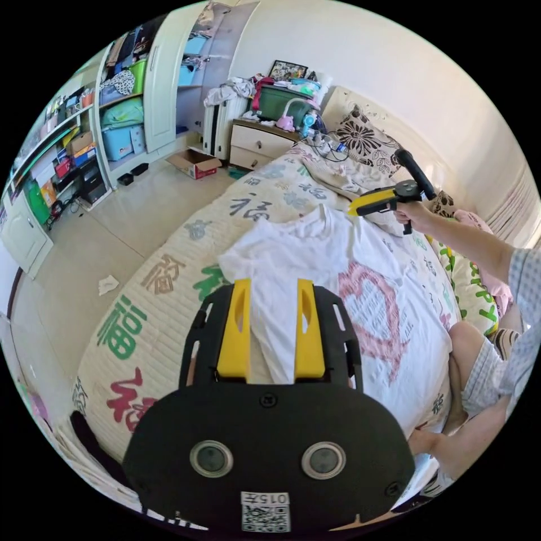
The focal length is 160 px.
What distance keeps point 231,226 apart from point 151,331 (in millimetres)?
268

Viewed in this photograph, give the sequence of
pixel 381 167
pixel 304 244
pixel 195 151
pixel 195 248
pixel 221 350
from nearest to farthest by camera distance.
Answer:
pixel 221 350, pixel 195 248, pixel 304 244, pixel 381 167, pixel 195 151

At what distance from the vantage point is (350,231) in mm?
441

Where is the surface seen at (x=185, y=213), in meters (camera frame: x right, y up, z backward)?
(-0.595, 0.426, -0.937)

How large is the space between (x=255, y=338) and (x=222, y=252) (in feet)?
0.576

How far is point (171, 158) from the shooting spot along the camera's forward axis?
1.000 meters

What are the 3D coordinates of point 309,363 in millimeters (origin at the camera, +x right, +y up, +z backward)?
(17, -39, -63)

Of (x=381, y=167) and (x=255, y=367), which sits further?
(x=381, y=167)

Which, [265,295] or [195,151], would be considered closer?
[265,295]

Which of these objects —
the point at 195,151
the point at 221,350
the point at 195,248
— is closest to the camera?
the point at 221,350

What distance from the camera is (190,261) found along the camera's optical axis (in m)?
0.279

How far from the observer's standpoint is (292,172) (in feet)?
1.858

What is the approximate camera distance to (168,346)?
19.6cm

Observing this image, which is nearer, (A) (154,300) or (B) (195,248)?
(A) (154,300)

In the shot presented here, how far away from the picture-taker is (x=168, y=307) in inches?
8.88

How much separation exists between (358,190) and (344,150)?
0.639m

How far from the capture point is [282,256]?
0.329 meters

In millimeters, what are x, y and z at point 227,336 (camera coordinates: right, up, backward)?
(-22, -31, -74)

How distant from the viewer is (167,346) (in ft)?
0.642

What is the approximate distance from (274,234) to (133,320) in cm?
33.3

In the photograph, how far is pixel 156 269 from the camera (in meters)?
0.255

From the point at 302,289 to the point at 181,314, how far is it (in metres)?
0.213

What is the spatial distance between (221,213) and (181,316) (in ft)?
0.853
